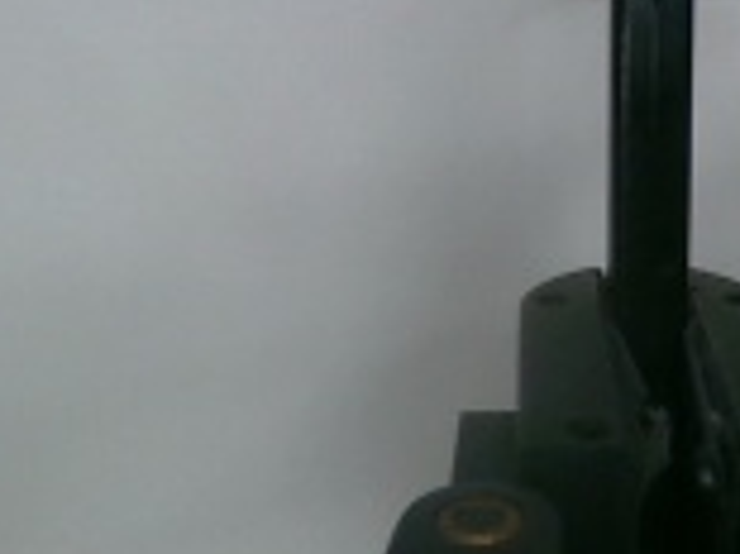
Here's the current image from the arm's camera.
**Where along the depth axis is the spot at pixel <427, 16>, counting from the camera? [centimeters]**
around 15.8 cm

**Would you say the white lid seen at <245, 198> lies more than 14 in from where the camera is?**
nope

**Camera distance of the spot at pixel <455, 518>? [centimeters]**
around 7.3 cm

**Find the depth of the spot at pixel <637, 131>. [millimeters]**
around 90 mm

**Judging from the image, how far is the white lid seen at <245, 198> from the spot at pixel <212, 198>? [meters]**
around 0.005 m

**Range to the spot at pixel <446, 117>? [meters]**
around 0.162 m

